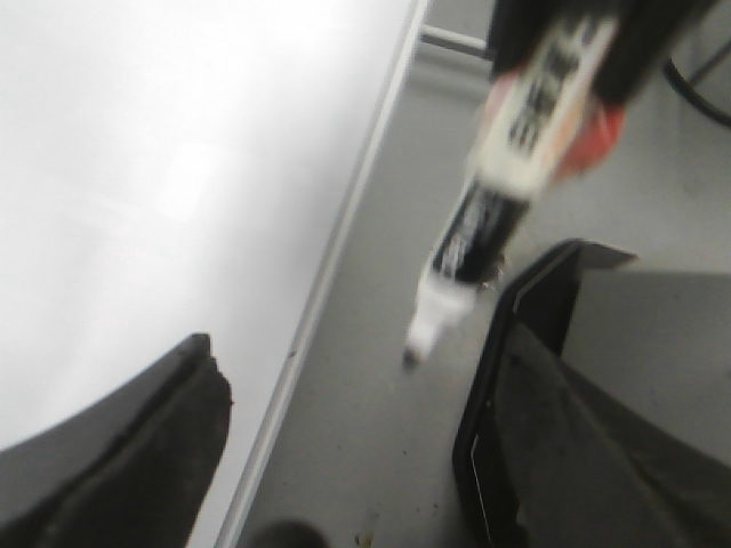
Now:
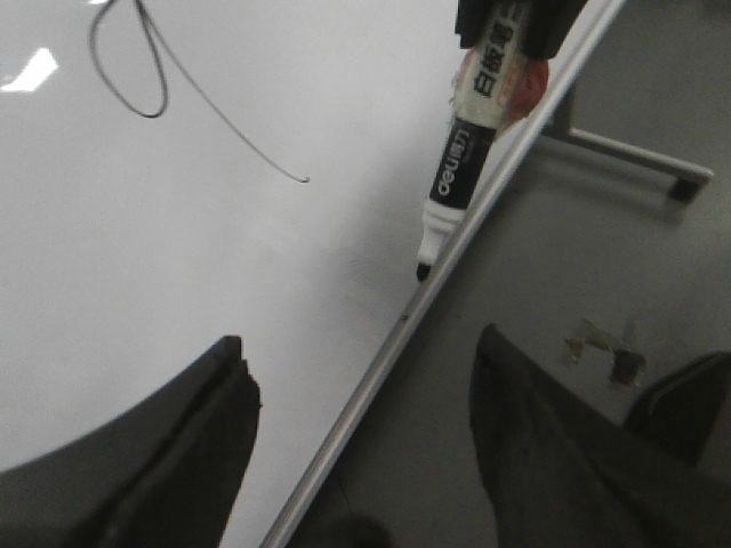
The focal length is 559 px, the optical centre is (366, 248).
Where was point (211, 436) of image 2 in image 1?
on the gripper
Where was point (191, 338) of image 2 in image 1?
hidden
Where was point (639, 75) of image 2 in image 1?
out of view
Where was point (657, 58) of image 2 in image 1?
out of view
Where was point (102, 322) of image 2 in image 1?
out of view
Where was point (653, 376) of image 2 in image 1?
[509, 267]
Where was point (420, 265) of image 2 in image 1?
moved
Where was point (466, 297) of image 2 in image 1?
hidden
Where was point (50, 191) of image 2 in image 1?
out of view
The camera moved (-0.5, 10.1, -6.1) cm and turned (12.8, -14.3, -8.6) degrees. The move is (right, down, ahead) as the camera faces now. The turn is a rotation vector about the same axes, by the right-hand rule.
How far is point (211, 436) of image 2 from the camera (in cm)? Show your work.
Match in image 1: it moves with the camera, so can't triangulate
Depth by eye ≈ 8.8 cm
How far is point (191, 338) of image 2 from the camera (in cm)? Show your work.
Match in image 1: hidden, so can't triangulate
Depth by eye ≈ 34.1 cm
